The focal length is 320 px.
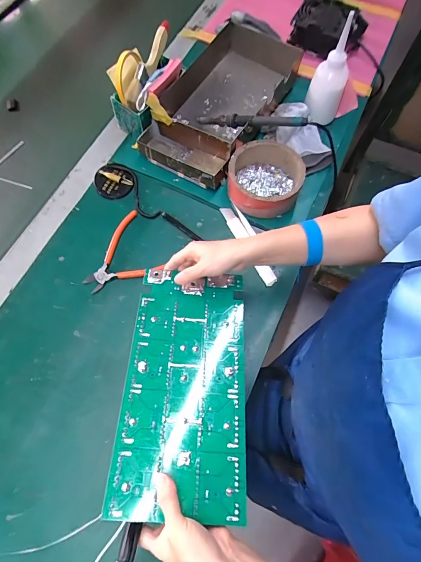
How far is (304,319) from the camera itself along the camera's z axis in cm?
123.9

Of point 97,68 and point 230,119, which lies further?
point 97,68

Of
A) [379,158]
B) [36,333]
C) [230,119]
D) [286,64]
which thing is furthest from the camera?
[379,158]

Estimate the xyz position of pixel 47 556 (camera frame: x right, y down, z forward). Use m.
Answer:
(-0.192, 0.324, 0.375)

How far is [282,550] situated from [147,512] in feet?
2.475

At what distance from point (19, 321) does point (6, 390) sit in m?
0.098

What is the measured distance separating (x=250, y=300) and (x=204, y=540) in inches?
11.73

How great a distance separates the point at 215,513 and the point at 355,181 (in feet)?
4.344

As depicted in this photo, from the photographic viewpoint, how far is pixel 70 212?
54.6 cm

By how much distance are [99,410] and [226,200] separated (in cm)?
38.5

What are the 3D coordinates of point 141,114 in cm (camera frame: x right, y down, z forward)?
(-11.8, -28.4, 54.5)

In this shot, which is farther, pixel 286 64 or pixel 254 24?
pixel 286 64

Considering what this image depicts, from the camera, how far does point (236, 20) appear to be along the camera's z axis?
2.054 ft

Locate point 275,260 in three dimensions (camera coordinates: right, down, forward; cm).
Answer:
(8.4, -2.7, 41.3)

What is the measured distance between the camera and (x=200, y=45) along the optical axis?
2.247 feet

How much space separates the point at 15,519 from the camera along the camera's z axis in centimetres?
38.8

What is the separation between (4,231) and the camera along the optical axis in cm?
56.2

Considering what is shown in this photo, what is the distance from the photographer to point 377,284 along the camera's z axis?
0.858 ft

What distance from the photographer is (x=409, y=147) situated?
1.311 meters

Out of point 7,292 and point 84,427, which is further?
point 7,292

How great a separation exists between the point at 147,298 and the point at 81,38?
626mm

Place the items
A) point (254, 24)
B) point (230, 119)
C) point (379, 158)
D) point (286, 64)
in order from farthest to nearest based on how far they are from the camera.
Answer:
point (379, 158)
point (286, 64)
point (254, 24)
point (230, 119)

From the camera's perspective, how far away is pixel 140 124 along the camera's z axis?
56.5 centimetres
